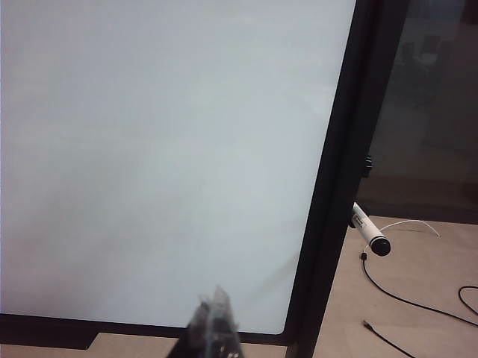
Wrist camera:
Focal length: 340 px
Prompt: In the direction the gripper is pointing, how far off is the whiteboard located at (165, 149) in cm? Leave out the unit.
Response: 21.1

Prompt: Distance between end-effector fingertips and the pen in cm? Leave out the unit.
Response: 22.8

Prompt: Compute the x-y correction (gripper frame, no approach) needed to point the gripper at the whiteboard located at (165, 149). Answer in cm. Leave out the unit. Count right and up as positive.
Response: (-6.6, -5.7)

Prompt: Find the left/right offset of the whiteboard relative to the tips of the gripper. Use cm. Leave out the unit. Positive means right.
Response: -6.6

